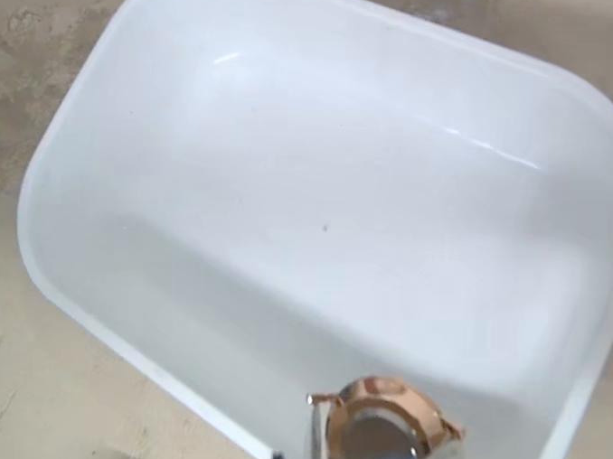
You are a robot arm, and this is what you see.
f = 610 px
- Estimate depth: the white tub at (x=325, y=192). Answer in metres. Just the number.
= 0.308
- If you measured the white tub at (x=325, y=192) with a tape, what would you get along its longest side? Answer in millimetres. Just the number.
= 252
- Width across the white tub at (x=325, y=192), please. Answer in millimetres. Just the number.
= 165
